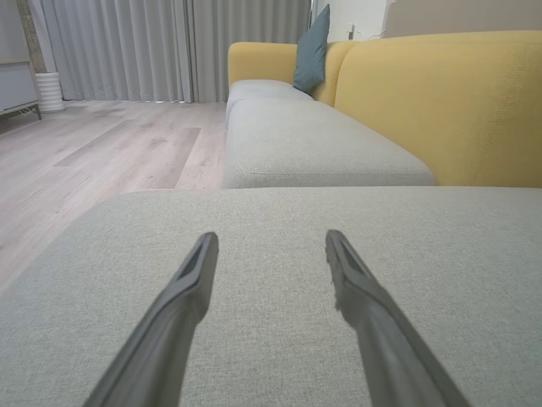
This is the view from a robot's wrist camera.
Identify the one closer to the camera: the spot at (327,48) or the spot at (342,122). Answer in a sentence.
Answer: The nearer one is the spot at (342,122).
Tell me the distance from the camera to the spot at (113,33). Tell me briefly.
Answer: 316.3 cm, roughly.
Given the spot at (254,167) and the spot at (48,91), return the one closer to the camera. Answer in a sentence.
Answer: That's the spot at (254,167).
Please report the distance between the lens and the spot at (219,353). Tell me briefly.
Answer: 21.5 cm.
Depth reading at the spot at (477,178)? Answer in a sentence.
Answer: It's roughly 68.7 cm from the lens.
